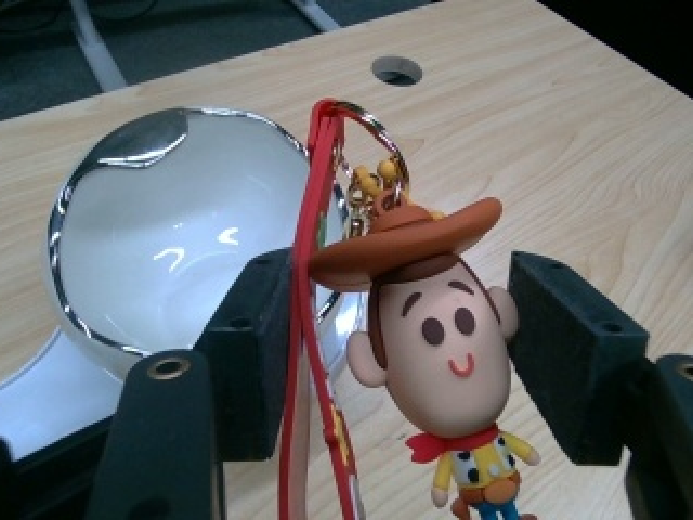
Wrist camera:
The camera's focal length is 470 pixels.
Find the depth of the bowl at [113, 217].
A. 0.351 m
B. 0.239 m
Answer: B. 0.239 m
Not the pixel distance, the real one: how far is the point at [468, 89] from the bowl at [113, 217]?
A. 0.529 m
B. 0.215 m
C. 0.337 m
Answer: C. 0.337 m
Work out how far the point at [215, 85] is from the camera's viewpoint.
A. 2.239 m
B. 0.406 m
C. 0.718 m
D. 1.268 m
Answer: B. 0.406 m
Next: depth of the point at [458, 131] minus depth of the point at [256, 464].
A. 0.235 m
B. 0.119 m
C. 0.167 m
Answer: C. 0.167 m
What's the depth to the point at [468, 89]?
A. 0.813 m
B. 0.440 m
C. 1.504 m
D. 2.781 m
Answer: B. 0.440 m
